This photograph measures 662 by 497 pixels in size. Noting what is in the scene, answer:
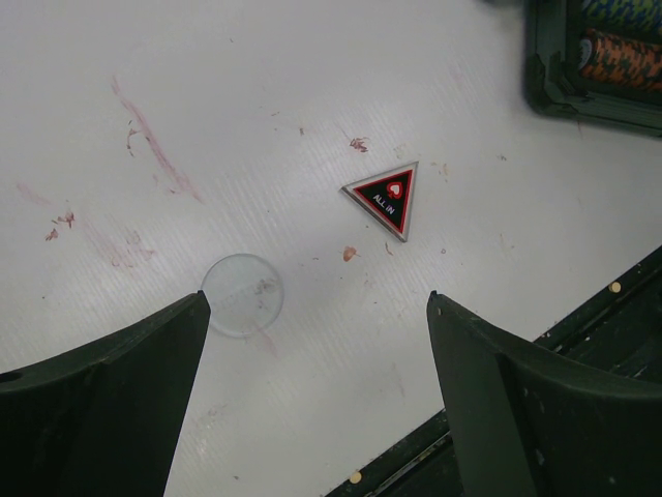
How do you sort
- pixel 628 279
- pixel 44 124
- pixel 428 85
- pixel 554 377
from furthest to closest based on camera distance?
1. pixel 628 279
2. pixel 428 85
3. pixel 44 124
4. pixel 554 377

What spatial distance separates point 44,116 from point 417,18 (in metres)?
0.310

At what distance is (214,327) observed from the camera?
1.006 ft

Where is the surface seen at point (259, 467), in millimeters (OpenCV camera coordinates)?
(-58, 165, 310)

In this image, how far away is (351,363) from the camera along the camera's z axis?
330mm

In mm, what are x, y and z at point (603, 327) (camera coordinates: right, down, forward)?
(264, 72, 391)

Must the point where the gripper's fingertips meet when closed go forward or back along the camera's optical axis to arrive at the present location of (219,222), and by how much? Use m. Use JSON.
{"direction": "forward", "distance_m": 0.162}

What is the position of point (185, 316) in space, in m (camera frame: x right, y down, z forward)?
(-0.047, 0.020, 0.128)

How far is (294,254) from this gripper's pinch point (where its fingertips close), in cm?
17.7

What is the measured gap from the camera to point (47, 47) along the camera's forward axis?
0.947 feet

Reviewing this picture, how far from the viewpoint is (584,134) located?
0.393m

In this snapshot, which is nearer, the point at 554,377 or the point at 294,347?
the point at 554,377

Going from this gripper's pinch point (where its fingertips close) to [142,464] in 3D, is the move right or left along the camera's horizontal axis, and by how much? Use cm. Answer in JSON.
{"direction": "left", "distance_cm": 4.1}

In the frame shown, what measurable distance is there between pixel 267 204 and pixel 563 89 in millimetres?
262

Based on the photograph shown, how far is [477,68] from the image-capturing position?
36.9 cm

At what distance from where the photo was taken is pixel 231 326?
30.9 centimetres

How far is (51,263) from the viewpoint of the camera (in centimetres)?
28.4

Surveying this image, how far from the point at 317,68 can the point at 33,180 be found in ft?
0.750

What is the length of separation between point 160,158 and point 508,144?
301 mm

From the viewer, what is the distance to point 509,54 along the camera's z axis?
0.377 metres

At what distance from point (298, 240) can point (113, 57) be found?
19.4 centimetres

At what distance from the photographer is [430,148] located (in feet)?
1.163

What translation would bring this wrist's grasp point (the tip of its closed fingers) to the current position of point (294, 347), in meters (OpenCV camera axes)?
(-0.025, 0.055, 0.171)

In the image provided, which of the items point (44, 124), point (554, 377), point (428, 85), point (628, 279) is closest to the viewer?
point (554, 377)

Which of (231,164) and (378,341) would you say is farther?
(378,341)

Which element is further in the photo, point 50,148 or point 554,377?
point 50,148

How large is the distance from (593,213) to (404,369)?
0.795 ft
